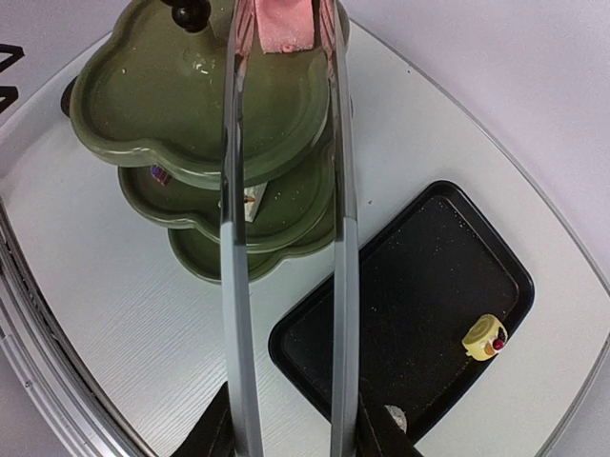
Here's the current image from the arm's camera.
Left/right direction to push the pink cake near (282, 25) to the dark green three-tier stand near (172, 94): left.
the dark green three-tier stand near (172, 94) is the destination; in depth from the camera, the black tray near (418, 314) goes closer
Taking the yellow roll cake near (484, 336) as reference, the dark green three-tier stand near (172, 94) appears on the left side in the photo.
